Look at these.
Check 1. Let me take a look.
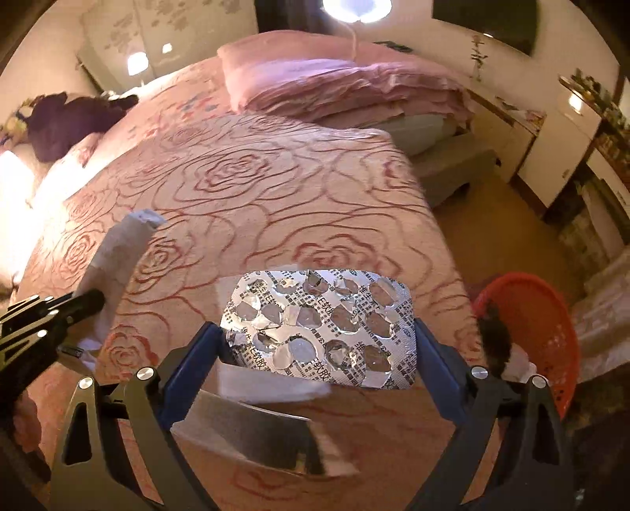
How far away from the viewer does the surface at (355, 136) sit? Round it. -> About 26 centimetres
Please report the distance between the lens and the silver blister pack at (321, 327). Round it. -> About 10 centimetres
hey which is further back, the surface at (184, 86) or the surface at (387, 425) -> The surface at (184, 86)
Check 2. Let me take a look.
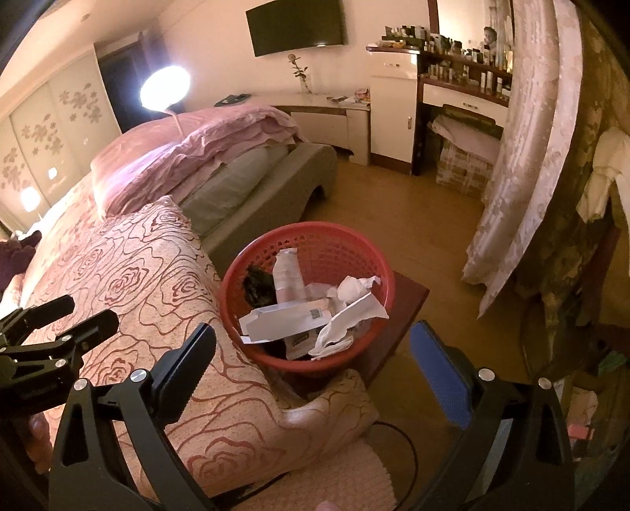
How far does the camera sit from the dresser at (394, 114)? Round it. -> About 113 centimetres
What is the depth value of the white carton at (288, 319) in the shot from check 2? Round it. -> About 25 centimetres
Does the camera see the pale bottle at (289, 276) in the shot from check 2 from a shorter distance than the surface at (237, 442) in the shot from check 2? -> No
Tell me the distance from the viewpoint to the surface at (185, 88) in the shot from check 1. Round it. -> About 90 centimetres
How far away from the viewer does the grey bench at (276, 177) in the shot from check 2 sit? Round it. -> About 97 centimetres
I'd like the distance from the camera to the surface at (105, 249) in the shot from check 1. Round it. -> About 14 centimetres
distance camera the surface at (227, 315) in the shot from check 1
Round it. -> About 11 centimetres
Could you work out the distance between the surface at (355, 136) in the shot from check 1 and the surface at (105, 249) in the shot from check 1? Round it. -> About 29 centimetres
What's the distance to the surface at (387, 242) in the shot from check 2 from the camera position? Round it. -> About 102 centimetres
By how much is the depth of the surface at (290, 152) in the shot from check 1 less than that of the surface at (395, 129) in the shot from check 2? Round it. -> 96 centimetres
